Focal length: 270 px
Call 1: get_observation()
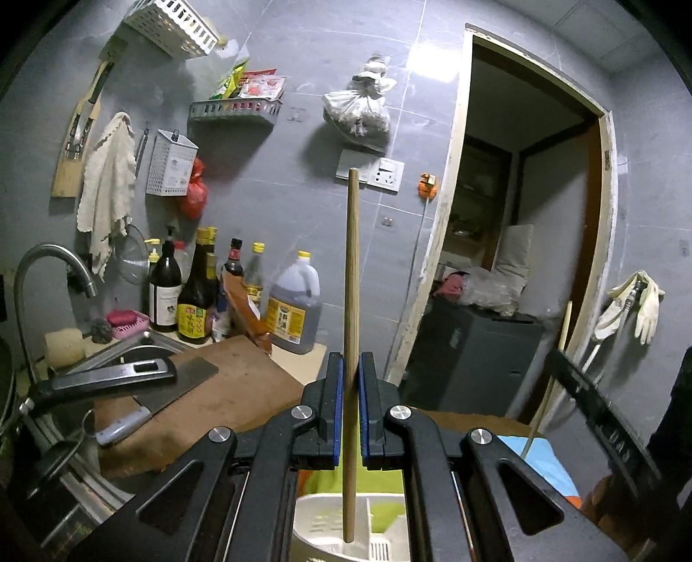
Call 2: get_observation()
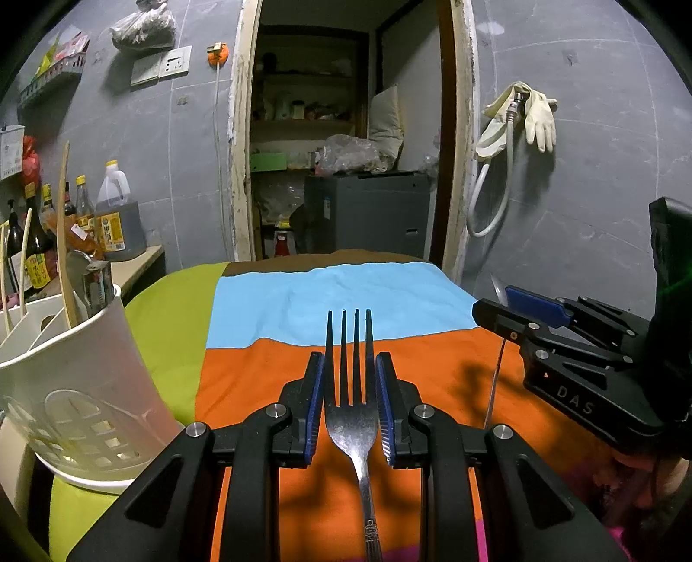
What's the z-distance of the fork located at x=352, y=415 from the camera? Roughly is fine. 0.10 meters
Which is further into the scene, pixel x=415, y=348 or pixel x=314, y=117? Pixel x=314, y=117
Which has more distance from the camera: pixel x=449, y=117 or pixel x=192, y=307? Pixel x=449, y=117
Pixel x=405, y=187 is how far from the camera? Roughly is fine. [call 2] 1.12 meters
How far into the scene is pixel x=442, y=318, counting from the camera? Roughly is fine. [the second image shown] 0.30 meters
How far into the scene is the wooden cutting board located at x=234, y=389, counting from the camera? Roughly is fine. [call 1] 0.40 meters
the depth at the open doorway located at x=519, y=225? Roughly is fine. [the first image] 1.56 meters
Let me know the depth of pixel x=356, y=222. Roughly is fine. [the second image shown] 1.11 meters
